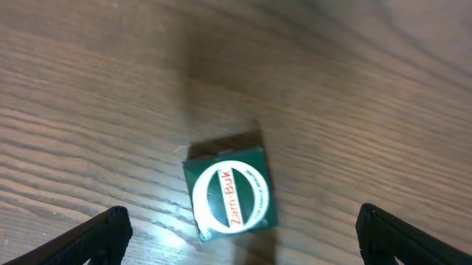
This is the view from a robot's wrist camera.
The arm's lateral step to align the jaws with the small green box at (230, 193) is 0.5cm left.
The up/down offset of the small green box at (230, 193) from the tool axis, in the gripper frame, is 4.6cm down.
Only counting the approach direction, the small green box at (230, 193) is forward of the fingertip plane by 6.9cm.
